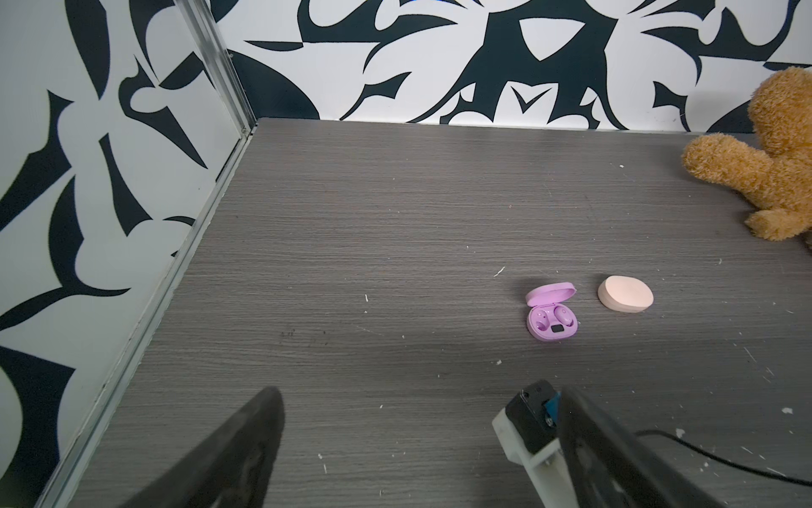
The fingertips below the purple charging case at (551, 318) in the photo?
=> yes
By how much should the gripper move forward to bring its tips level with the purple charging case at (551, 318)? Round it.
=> around 21cm
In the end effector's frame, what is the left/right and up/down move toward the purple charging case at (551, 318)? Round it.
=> right: 17cm and down: 15cm
